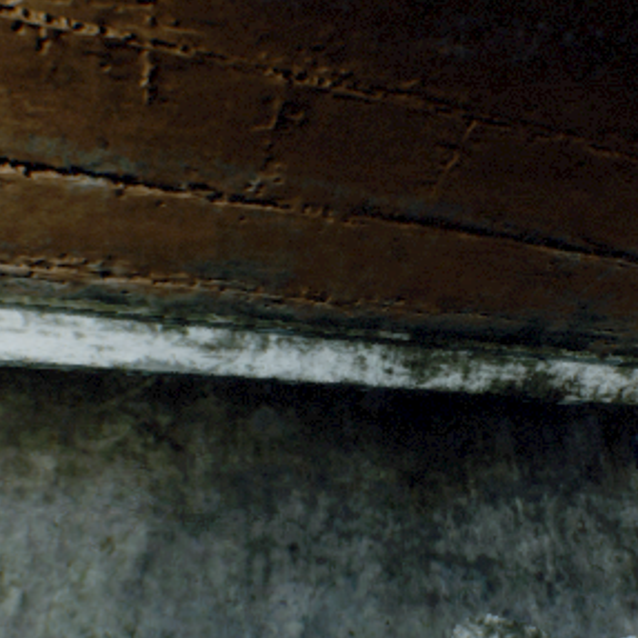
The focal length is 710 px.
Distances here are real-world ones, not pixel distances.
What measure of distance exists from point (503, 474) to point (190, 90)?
130 cm

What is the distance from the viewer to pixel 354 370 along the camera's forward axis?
1892 mm

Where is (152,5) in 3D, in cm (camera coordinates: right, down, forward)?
(-21, -41, 104)

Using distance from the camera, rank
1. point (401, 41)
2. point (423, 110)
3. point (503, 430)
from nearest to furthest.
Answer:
point (401, 41) → point (423, 110) → point (503, 430)

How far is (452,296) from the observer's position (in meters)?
1.70

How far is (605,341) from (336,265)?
864 mm

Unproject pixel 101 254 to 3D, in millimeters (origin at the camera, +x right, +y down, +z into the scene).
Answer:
(-423, -121, 1541)

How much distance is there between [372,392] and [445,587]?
1.83 ft

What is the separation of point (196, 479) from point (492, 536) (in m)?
0.78

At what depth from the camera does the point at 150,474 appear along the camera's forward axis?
5.61 feet

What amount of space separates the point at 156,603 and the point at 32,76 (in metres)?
1.06

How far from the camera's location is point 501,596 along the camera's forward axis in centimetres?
175

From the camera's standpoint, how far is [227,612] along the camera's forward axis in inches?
62.8

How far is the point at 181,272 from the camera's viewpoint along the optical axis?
5.25ft

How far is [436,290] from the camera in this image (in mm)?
1674

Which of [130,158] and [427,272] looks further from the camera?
[427,272]

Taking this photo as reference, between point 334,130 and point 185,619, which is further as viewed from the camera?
point 185,619

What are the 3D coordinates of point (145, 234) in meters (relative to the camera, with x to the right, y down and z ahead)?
(-0.32, -0.16, 1.48)

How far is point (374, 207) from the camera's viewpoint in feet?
4.61

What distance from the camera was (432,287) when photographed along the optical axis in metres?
1.67

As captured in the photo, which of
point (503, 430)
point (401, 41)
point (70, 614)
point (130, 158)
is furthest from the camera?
point (503, 430)

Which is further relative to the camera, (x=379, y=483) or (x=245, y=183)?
(x=379, y=483)

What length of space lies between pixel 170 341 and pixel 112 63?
0.78 m
